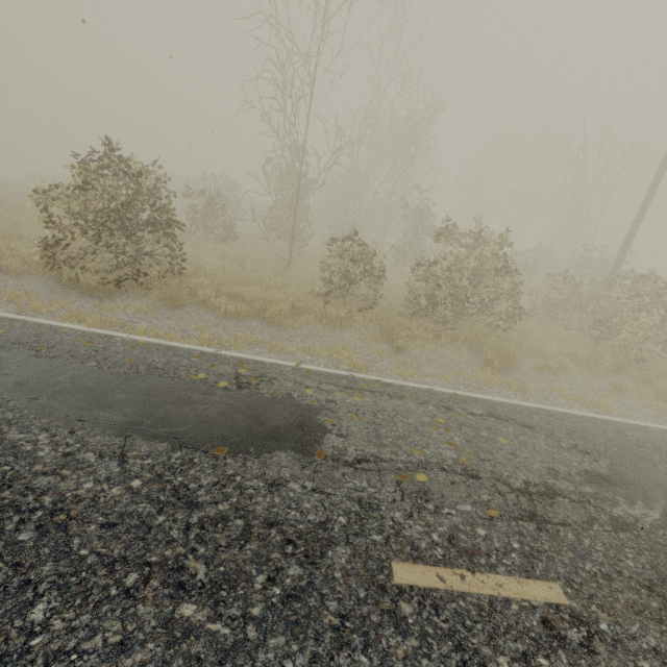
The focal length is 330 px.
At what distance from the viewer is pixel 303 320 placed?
27.2 ft

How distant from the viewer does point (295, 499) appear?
321cm

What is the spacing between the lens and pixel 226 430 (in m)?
3.94

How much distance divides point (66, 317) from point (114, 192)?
3617 mm

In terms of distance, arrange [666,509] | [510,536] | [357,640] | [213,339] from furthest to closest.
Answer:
[213,339] → [666,509] → [510,536] → [357,640]

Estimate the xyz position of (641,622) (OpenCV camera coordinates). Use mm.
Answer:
(2530, 2376, 2740)

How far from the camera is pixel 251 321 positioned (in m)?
8.09

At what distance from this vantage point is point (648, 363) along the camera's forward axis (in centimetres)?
1024

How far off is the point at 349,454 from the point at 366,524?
0.93 meters

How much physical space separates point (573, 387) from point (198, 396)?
8.50 meters

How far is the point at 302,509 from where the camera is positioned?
3131 millimetres

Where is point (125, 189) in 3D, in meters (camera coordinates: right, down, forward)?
(-5.04, -3.50, 8.08)

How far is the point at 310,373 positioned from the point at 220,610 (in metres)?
3.74

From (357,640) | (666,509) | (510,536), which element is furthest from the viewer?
(666,509)

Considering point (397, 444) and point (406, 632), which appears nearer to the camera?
point (406, 632)

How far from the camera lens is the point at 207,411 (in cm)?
423

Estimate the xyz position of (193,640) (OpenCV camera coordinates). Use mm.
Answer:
(-881, 1929, 2096)

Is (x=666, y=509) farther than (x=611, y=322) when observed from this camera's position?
No

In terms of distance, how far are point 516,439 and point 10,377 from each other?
6.88 m

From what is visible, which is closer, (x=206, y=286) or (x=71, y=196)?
(x=71, y=196)

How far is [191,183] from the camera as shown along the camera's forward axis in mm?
27062

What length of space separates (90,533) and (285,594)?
5.14 ft

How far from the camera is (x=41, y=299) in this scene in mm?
6957
